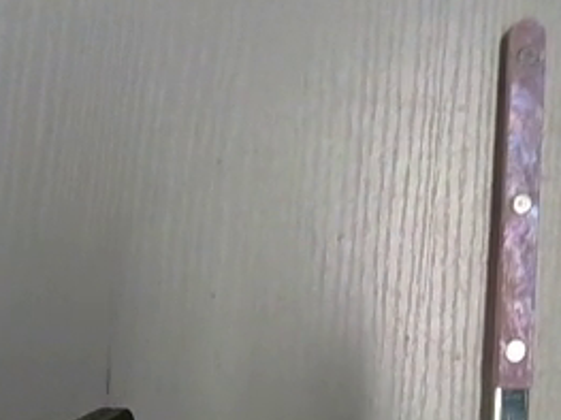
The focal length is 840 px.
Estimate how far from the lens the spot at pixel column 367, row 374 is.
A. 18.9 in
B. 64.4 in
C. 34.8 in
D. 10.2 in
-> D
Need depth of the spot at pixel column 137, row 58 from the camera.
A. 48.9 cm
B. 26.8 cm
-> B
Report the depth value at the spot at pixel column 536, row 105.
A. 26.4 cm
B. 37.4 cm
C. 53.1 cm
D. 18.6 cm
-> A
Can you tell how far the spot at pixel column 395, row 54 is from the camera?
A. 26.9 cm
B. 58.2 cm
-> A
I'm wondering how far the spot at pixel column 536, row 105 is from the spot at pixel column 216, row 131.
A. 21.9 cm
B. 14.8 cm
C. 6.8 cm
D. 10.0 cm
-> D
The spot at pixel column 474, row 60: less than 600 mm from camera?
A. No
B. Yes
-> B
